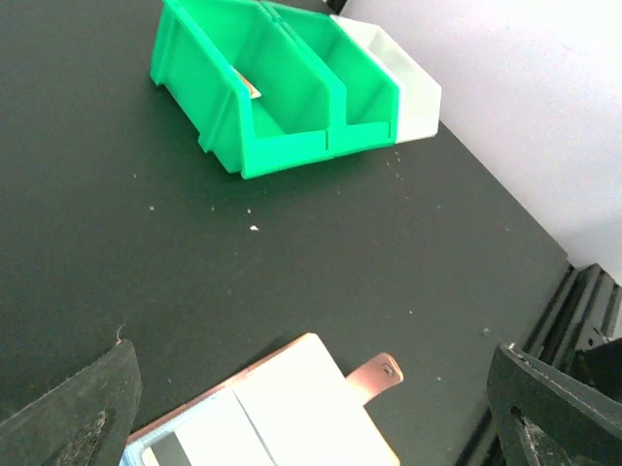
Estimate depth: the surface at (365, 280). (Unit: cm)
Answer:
About 34 centimetres from the camera.
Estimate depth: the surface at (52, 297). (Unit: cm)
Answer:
About 21 centimetres from the camera.
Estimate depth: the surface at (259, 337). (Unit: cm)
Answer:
About 26 centimetres from the camera.
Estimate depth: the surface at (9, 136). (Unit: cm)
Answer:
About 26 centimetres from the camera.
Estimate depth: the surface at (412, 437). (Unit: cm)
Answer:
About 27 centimetres from the camera.
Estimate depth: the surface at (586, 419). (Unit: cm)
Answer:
About 6 centimetres from the camera.
